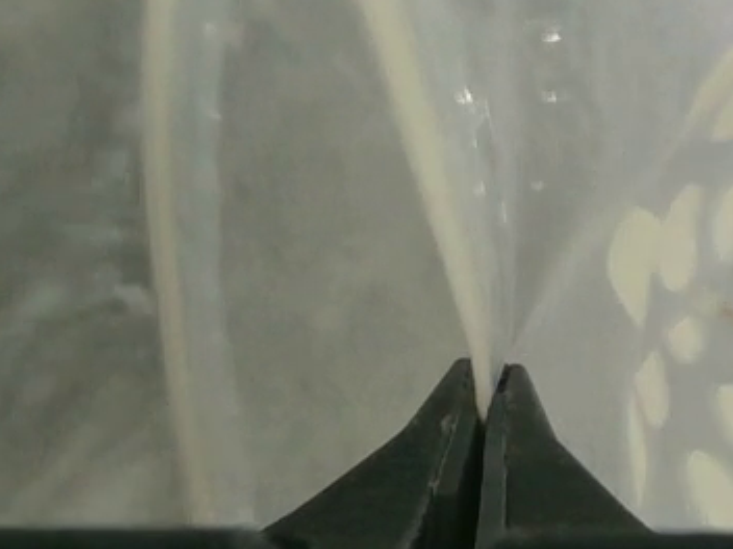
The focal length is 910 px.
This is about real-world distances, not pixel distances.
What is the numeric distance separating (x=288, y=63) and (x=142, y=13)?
0.143ft

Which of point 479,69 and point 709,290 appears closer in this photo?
point 479,69

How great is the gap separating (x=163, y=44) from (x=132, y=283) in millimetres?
64

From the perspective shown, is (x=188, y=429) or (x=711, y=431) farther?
(x=711, y=431)

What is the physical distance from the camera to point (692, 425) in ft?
1.13

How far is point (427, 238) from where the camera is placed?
0.28 metres

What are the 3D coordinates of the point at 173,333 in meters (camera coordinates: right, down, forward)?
(-0.047, 0.015, 0.237)

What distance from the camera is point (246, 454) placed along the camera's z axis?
24.1 cm

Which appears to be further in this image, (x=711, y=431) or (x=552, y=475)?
(x=711, y=431)

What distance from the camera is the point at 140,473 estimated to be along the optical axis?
8.87 inches

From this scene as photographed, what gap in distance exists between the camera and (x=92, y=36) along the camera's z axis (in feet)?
0.77

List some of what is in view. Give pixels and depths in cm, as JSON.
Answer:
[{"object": "dotted zip-top bag", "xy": [706, 252], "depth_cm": 36.5}, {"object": "zipper", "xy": [425, 148], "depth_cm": 28.6}]

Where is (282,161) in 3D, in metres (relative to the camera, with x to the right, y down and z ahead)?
(-0.023, -0.032, 0.262)

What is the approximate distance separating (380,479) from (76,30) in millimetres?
173

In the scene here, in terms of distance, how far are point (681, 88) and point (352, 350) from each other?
186 millimetres

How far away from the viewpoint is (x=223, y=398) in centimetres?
24.1

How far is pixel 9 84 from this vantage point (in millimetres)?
221

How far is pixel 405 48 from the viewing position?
0.29 metres
